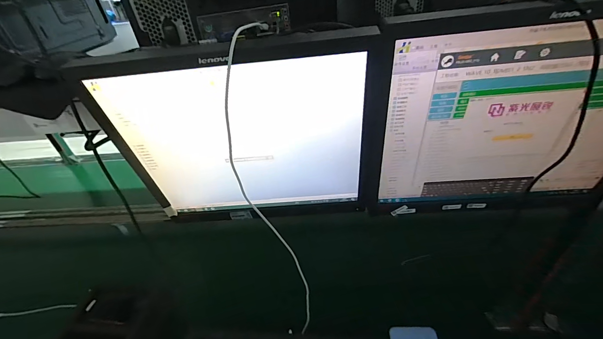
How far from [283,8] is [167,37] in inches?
8.00

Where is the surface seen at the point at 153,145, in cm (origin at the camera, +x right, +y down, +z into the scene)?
(-22.2, -3.6, 41.6)

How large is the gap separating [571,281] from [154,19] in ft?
3.260

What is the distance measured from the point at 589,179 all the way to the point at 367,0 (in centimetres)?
43.8

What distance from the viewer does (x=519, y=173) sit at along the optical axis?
42.8cm

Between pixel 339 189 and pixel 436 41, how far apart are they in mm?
266

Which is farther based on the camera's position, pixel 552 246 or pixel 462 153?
pixel 552 246

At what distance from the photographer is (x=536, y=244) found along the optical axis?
0.576 metres

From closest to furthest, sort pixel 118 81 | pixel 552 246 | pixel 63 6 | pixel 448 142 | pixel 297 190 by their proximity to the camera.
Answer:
pixel 118 81 → pixel 448 142 → pixel 297 190 → pixel 552 246 → pixel 63 6

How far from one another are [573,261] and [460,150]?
424 millimetres

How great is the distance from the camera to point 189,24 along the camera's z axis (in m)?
0.463

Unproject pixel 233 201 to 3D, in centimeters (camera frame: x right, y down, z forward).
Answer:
(-12.6, 5.9, 51.4)

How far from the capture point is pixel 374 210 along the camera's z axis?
0.503 meters

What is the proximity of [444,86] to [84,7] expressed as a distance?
86.8 centimetres

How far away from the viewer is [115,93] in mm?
358

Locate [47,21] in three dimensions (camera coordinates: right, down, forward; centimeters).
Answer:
(-55.1, -32.0, 60.2)

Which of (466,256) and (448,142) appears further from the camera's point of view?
(466,256)

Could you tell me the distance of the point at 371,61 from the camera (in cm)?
32.1

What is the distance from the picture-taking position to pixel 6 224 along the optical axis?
3.956 feet

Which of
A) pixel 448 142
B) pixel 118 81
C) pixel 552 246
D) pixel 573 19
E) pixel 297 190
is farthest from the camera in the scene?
pixel 552 246

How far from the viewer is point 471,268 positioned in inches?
27.99

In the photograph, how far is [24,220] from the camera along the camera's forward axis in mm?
1235

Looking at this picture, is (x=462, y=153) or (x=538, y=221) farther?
(x=538, y=221)
